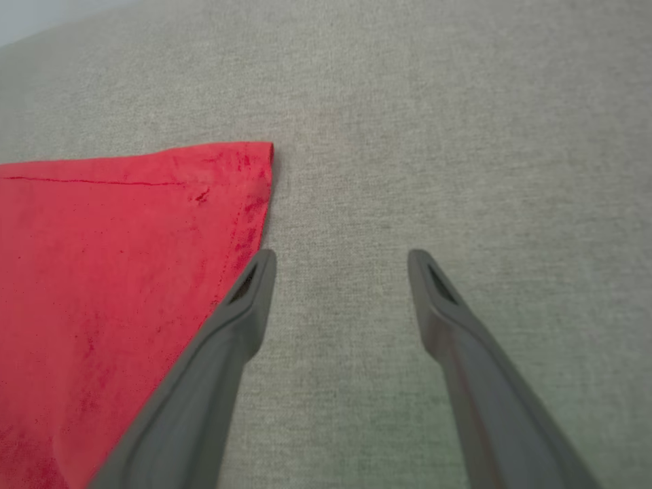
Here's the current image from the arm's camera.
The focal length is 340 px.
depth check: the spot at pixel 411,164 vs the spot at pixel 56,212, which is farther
spot at pixel 56,212
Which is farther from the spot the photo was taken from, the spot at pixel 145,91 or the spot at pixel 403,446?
spot at pixel 145,91
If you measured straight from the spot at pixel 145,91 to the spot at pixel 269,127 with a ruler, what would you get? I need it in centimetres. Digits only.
10.6
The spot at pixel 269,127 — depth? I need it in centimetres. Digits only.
18.1
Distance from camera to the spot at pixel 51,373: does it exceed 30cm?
no
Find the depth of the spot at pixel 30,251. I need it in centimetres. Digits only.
18.4
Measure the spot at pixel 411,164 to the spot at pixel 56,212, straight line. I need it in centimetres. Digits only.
19.9
